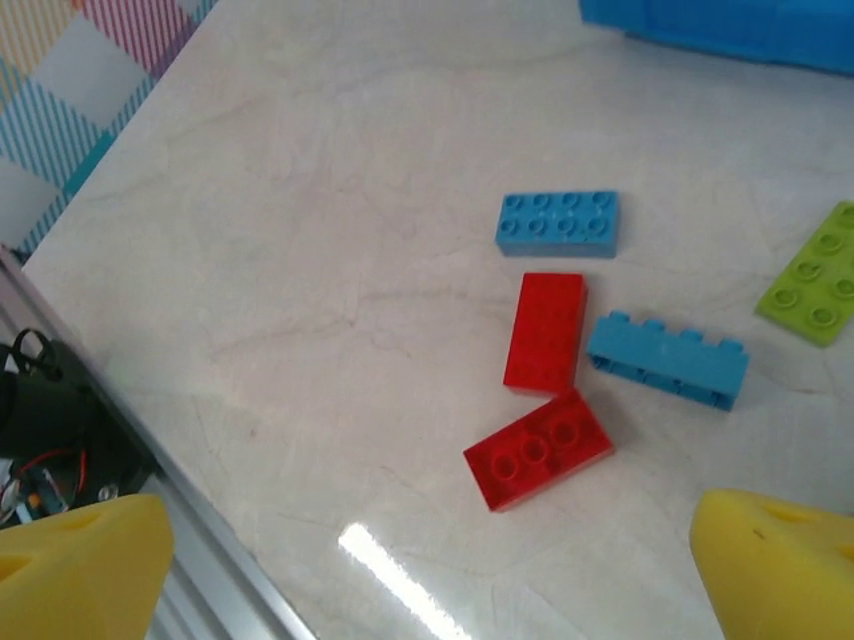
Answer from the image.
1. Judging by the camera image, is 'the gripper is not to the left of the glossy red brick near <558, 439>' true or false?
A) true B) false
B) false
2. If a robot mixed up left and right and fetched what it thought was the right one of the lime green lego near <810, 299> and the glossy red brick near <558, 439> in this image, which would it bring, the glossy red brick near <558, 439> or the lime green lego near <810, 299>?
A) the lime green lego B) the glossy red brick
B) the glossy red brick
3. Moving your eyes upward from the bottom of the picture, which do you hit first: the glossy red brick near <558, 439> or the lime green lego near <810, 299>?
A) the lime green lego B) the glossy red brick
B) the glossy red brick
